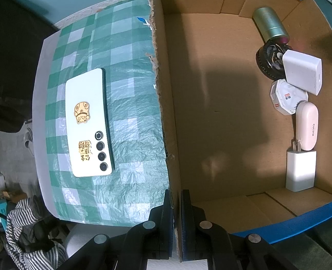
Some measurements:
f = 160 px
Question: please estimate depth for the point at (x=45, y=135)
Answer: 228 mm

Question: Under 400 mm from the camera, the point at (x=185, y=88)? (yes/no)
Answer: yes

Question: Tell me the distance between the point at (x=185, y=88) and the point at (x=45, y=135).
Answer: 254 mm

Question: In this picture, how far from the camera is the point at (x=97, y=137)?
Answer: 212 mm

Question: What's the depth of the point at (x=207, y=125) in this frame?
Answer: 201 mm

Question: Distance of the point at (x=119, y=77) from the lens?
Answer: 214 mm

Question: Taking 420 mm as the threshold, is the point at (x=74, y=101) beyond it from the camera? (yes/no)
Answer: no

